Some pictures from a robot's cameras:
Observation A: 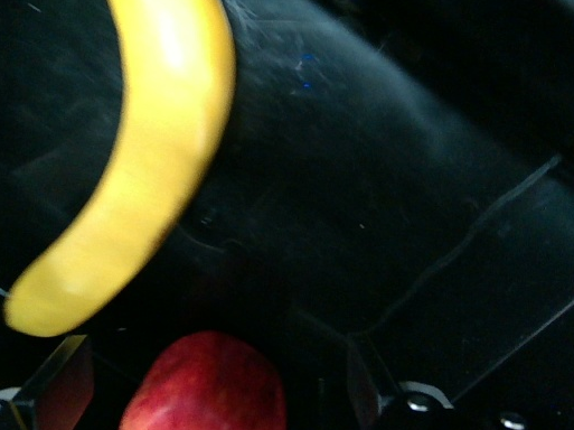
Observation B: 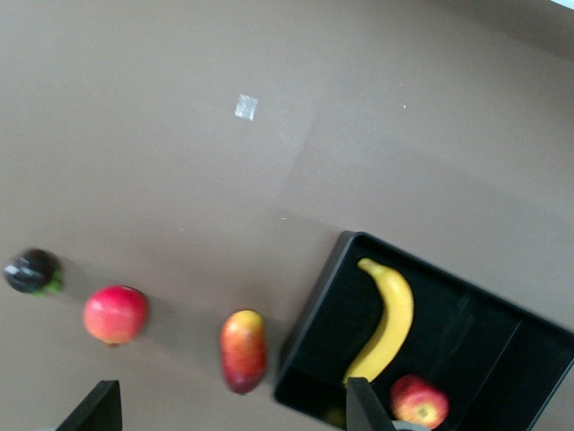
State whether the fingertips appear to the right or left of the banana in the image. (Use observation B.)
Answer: left
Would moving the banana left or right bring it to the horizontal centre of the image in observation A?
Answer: right
